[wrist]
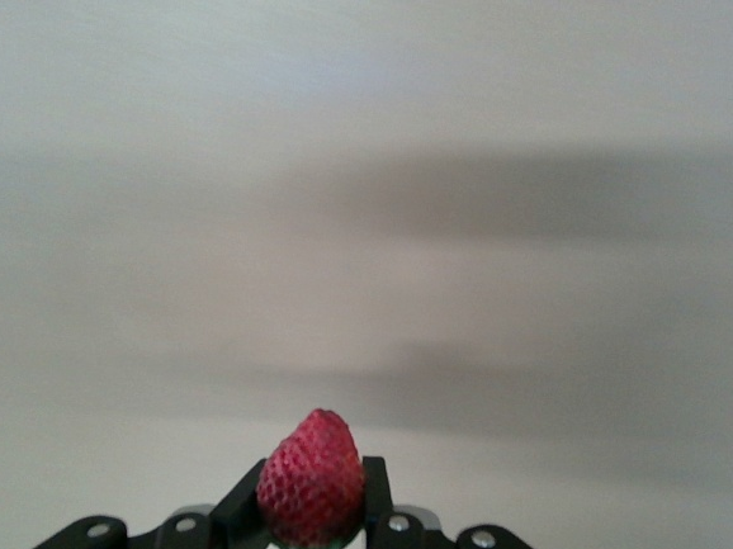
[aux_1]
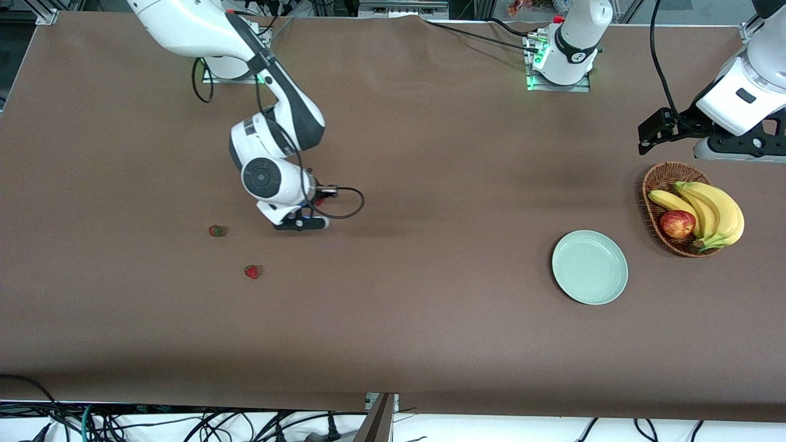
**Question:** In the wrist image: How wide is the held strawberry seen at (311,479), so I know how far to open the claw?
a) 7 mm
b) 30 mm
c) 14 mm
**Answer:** b)

